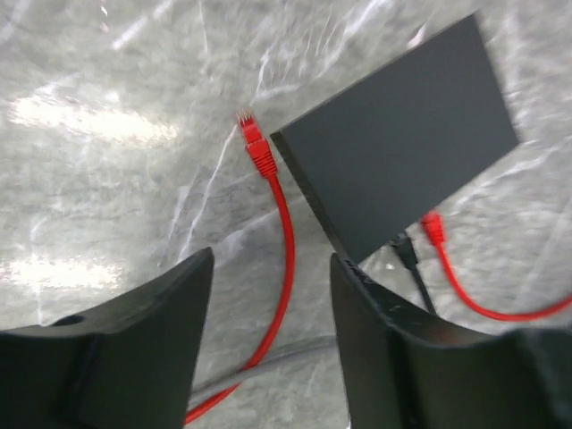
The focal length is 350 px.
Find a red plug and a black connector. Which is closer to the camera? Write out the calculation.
Red plug: pixel (256, 145), depth ≈ 21.3 cm
Black connector: pixel (402, 245), depth ≈ 24.8 cm
Depths: 21.3 < 24.8
Answer: red plug
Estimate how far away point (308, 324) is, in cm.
25.2
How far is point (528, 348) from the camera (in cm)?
3.2
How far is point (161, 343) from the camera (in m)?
0.09
